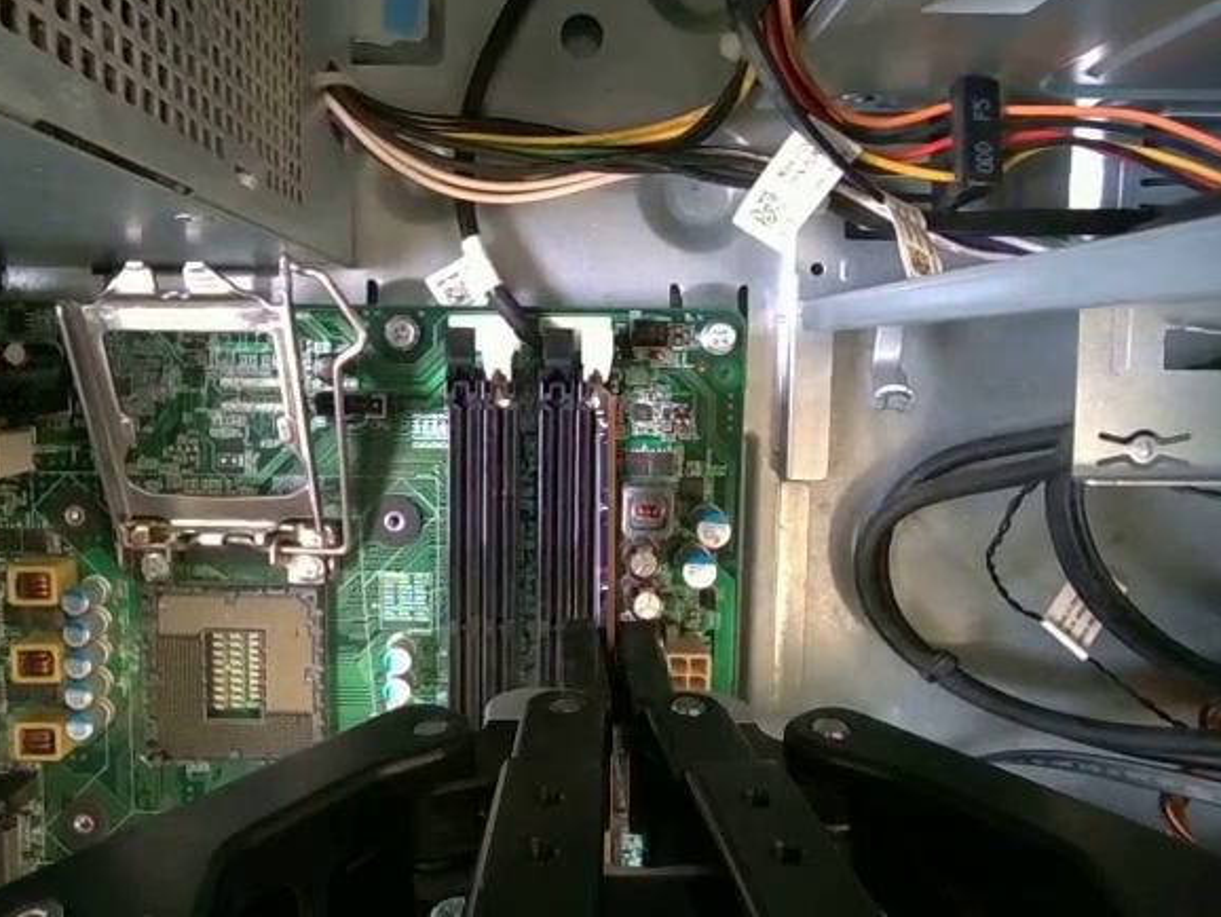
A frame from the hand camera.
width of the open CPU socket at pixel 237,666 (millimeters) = 38
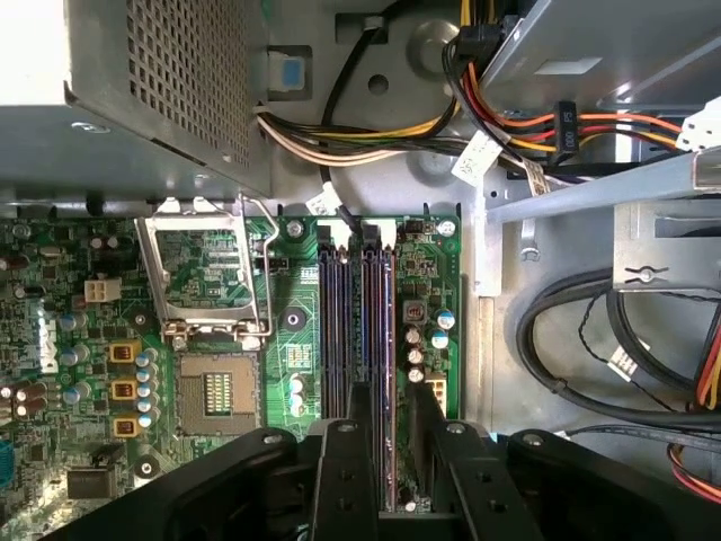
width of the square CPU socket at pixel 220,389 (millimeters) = 37
